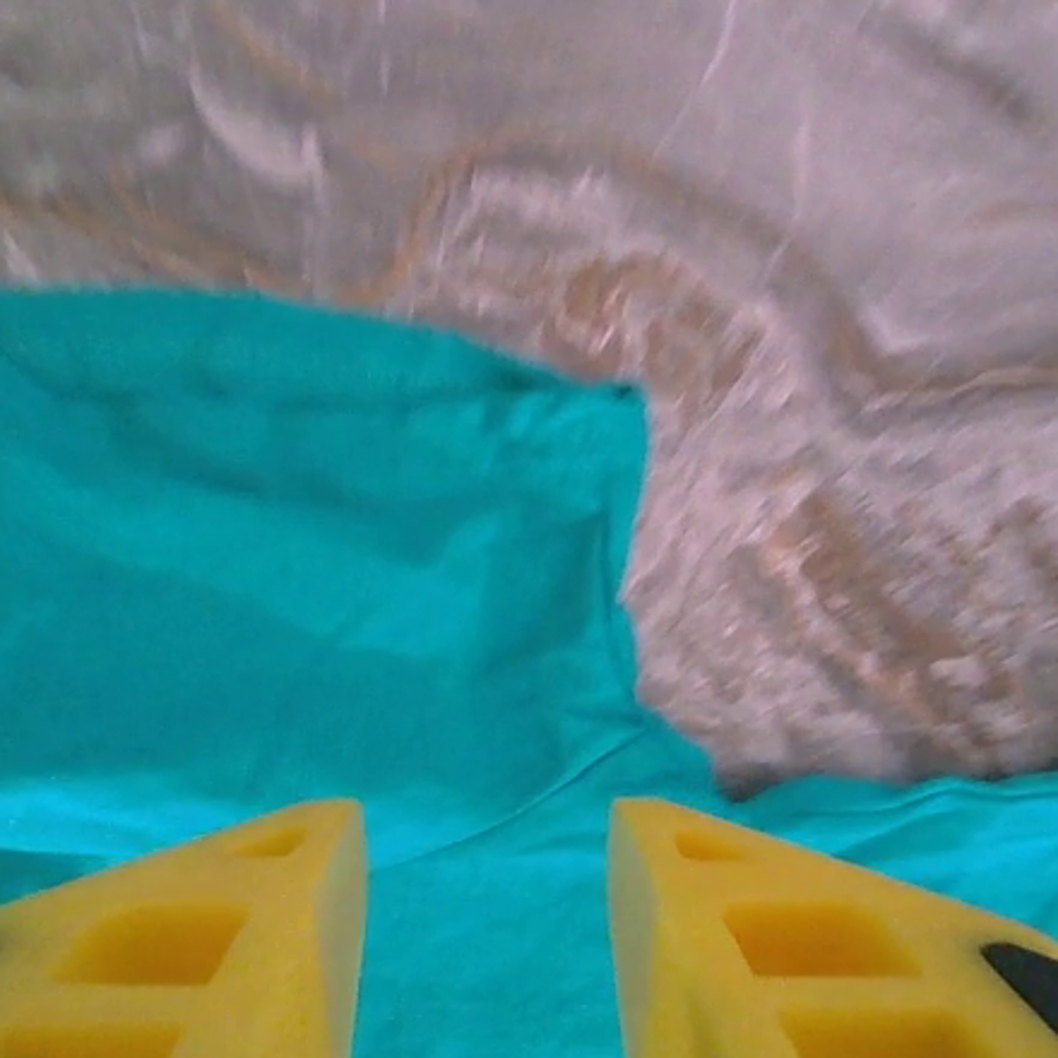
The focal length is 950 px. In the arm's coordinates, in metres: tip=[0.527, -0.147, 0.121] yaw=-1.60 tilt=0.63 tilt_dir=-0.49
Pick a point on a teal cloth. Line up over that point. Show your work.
Teal cloth: pixel (181, 561)
Spot straight below the gripper: (333, 727)
Offset right in the image: about -0.030 m
Offset up in the image: about 0.033 m
Image right, in the arm's axes = (cos(yaw), sin(yaw)) = (cos(-1.60), sin(-1.60)) = (-0.029, -1.000)
Image up, in the arm's axes = (-sin(yaw), cos(yaw)) = (1.000, -0.029)
Move = offset right * image right + offset up * image up = -0.030 * (-0.029, -1.000) + 0.033 * (1.000, -0.029) = (0.034, 0.029) m
New position = tip + move = (0.527, -0.147) + (0.034, 0.029) = (0.561, -0.118) m
Length of the move = sqrt(0.034^2 + 0.029^2) = 0.045 m
Lined up already (within 0.02 m)? 0.045 >= 0.02, so no
